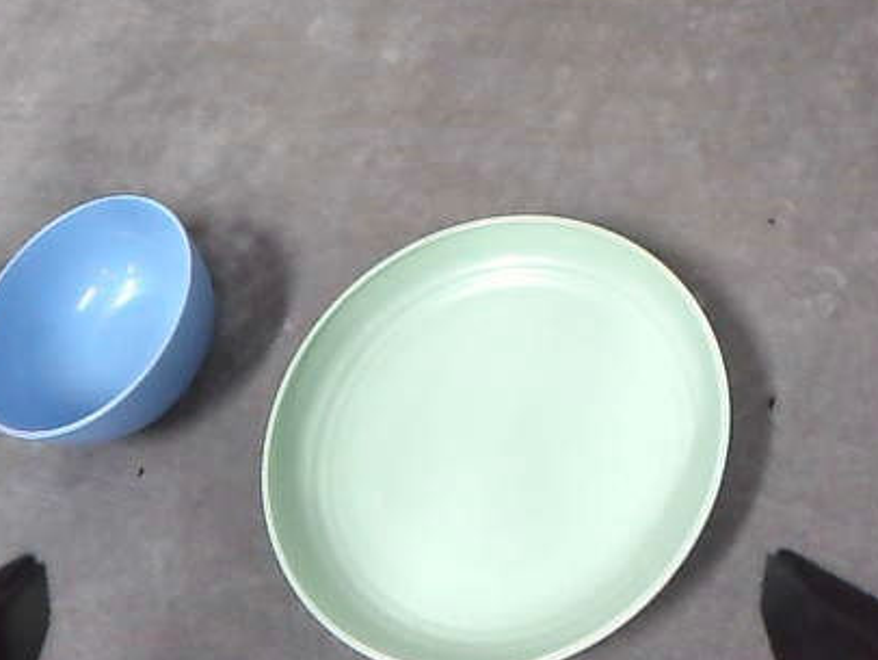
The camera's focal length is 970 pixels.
Q1. Which is wider when you consider the real objects, the green plate at (496, 451) or the blue bowl at (91, 336)?
A1. green plate

Q2. Where is the green plate at (496, 451) relative to the blue bowl at (91, 336) in the image, left or right?
A2. right

Q3. Starting at the blue bowl at (91, 336) in the picture, would you move down or up to reach the green plate at (496, 451)?
A3. down

